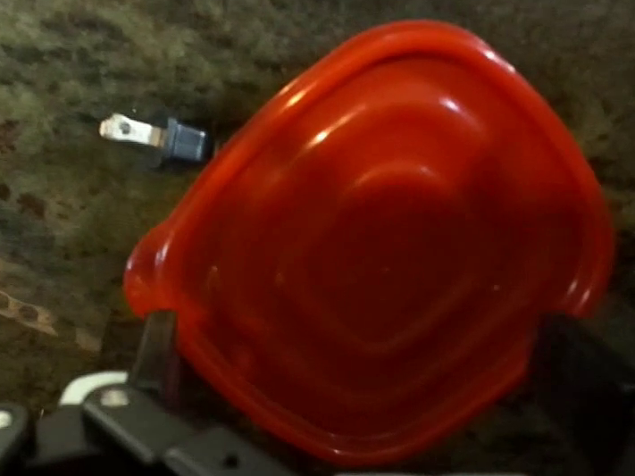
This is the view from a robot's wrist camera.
Operator: What's the depth to the red plastic lid (inches)? Just the number.
Robot: 9.6
Operator: In the real world, how wide is the red plastic lid (inches)? Just the number.
Robot: 6.1
